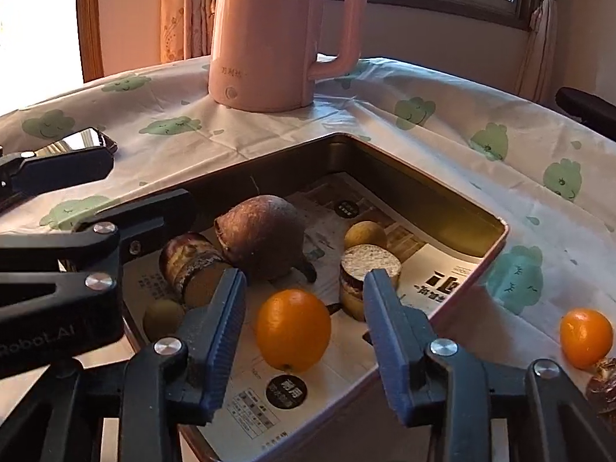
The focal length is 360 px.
Give me the width of the dark brown wrinkled fruit at 261,234, please. 4.4 centimetres
